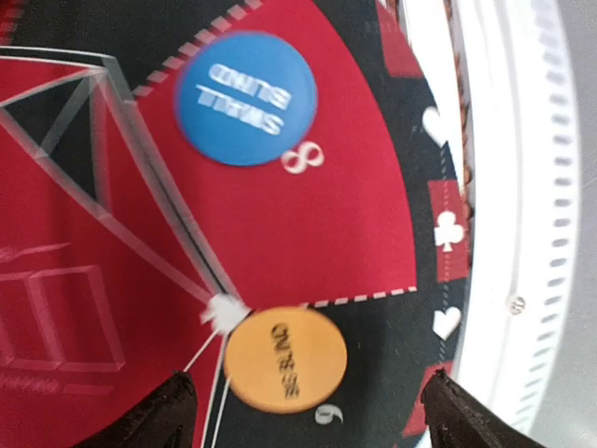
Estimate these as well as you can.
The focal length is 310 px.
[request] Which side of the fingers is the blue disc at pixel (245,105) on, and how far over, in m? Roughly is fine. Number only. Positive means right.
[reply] -0.02
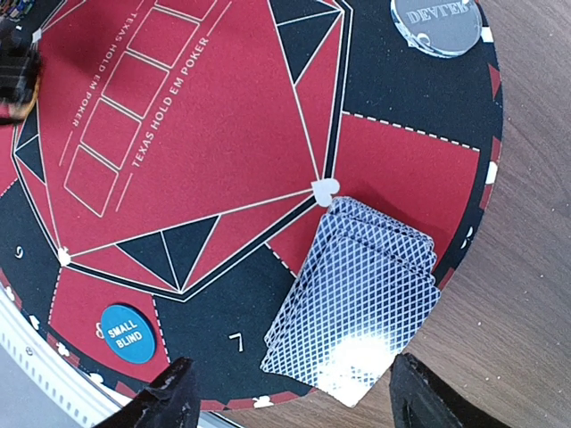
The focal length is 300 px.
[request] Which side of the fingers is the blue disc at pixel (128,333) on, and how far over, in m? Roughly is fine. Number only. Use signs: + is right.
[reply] -0.12
